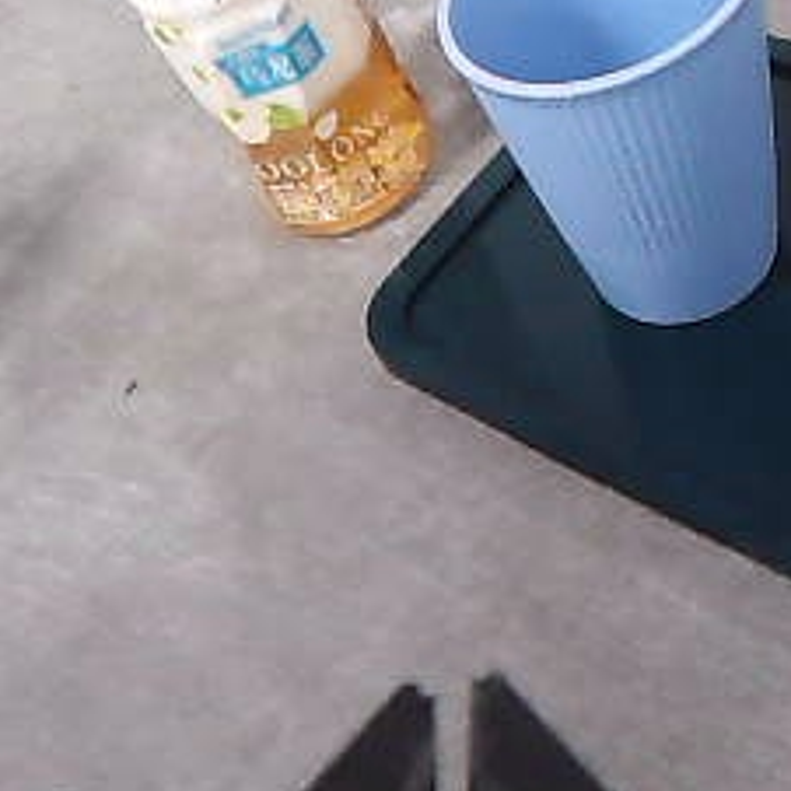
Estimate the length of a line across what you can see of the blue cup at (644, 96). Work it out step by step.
True size ≈ 7.3 cm
Endpoints: (486, 106), (769, 89)
Size in pixels = √((769 − 486)² + (106 − 89)²) = 284 px
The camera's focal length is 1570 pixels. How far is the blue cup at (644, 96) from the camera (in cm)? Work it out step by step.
Distance = focal length × true size ÷ size in pixels = 1570 × 7.3 ÷ 284 = 40.4 cm
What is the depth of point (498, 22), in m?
0.420
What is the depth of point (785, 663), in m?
0.387
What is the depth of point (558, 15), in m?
0.433
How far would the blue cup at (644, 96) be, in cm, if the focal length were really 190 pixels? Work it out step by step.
Distance = focal length × true size ÷ size in pixels = 190 × 7.3 ÷ 284 = 4.9 cm
